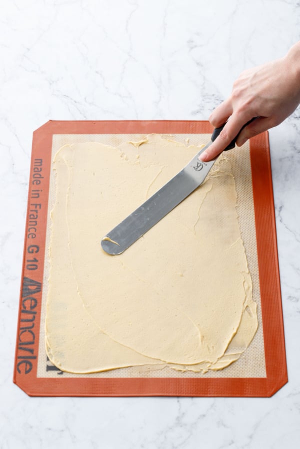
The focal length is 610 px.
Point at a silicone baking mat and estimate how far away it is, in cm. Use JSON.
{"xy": [257, 248], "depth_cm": 71.4}
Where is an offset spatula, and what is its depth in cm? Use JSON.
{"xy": [161, 202], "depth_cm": 72.1}
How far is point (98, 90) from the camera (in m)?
0.782
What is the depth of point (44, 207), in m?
0.731
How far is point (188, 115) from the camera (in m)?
0.769
